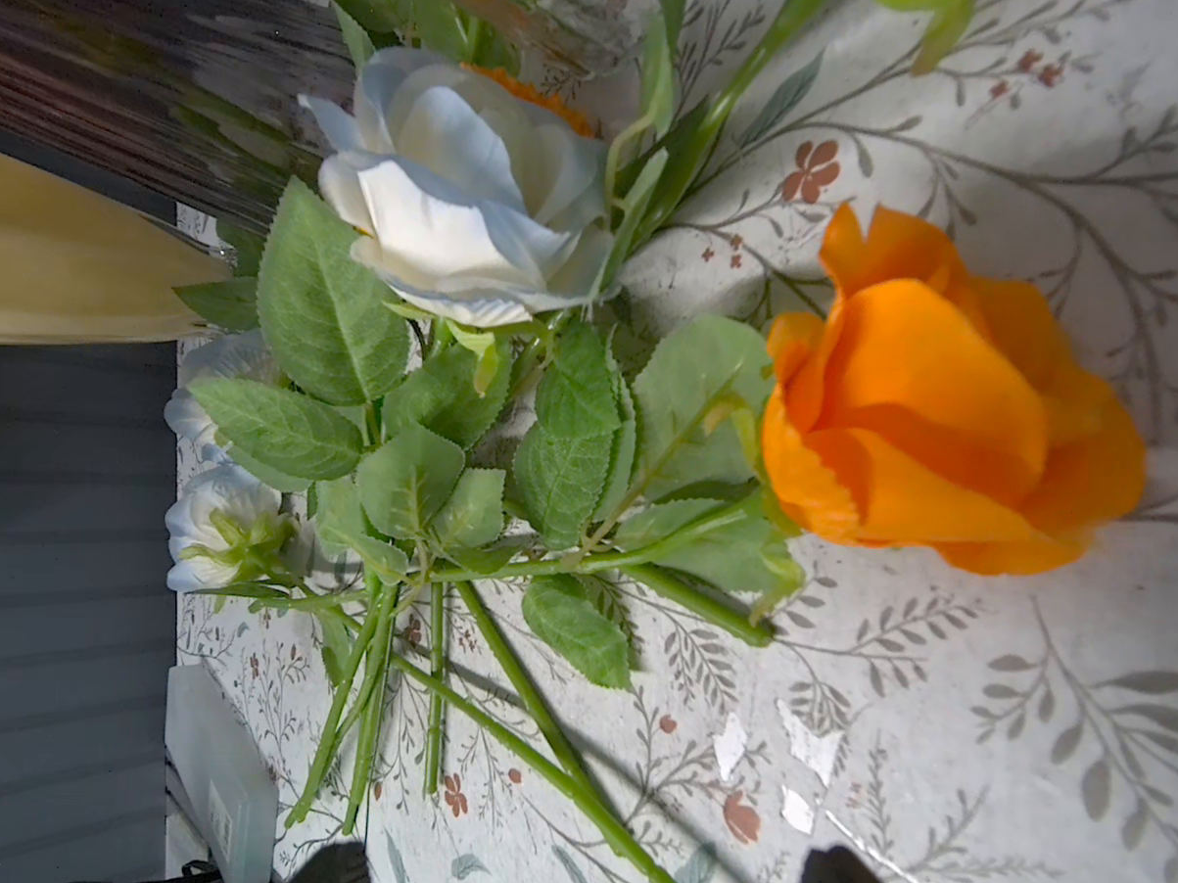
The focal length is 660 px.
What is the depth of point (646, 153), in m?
0.16
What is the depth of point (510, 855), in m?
0.27
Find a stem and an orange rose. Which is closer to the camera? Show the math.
Stem: pixel (647, 575), depth ~ 20.7 cm
Orange rose: pixel (941, 432), depth ~ 10.6 cm
Comparison: 10.6 < 20.7
Closer: orange rose
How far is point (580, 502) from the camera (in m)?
0.19
